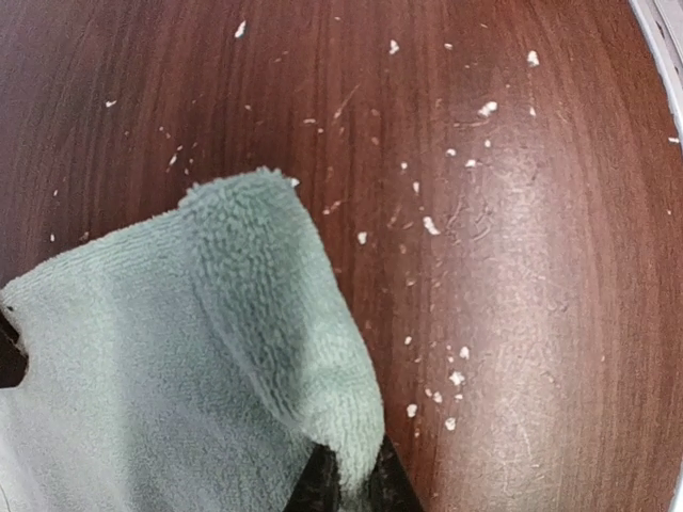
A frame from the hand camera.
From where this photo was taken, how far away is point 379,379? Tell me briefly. Looks like 11 centimeters.
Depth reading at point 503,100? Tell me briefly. Approximately 11 centimeters.
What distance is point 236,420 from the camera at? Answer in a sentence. I'd estimate 10 centimeters.
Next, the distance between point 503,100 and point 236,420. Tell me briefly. Somewhere around 13 centimeters.
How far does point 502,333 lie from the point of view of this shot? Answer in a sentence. It's about 10 centimeters away.
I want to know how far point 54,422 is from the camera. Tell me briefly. 11 centimeters from the camera.
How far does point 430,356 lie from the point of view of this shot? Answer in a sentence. I'd say 10 centimeters.
